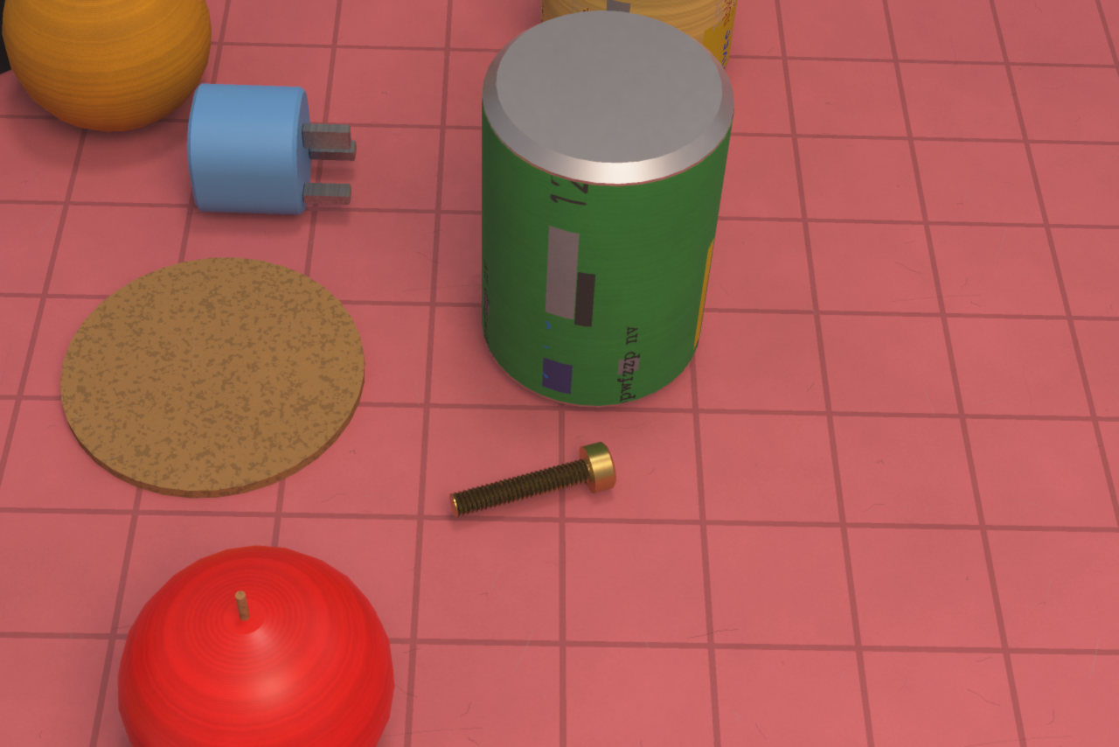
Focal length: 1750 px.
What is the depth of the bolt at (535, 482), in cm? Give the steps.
Real size ≈ 5.2 cm
Edges: (450, 504), (613, 463)
Size in the image = sqrt((613 - 450)^2 + (504 - 463)^2) = 168 px
Distance from the camera = focal length * real size / size in the image = 1750 * 5.2 / 168 = 54.2 cm
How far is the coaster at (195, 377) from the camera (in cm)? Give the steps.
Real size ≈ 9.8 cm
Edges: (60, 377), (364, 377)
Size in the image = 364 - 60 = 304 px
Distance from the camera = focal length * real size / size in the image = 1750 * 9.8 / 304 = 56.4 cm
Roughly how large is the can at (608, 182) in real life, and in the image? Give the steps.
Real size ≈ 12.6 cm
Edges: (608, 10), (608, 406)
Size in the image = 406 - 10 = 396 px
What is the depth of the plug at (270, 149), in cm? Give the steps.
Real size ≈ 4.4 cm
Edges: (269, 212), (273, 86)
Size in the image = sqrt((273 - 269)^2 + (212 - 86)^2) = 126 px
Distance from the camera = focal length * real size / size in the image = 1750 * 4.4 / 126 = 61.1 cm
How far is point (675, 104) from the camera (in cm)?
50.4
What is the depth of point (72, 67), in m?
0.60
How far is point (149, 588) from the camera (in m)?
0.52
